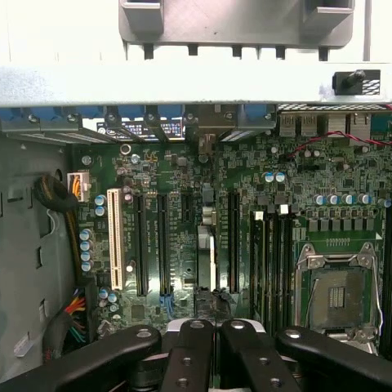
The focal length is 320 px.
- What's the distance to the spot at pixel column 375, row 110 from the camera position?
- I'd estimate 24.3 centimeters.
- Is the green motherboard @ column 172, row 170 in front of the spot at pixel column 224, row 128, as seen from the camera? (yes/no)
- no
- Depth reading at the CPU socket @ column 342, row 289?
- It's roughly 29.3 centimeters from the lens.
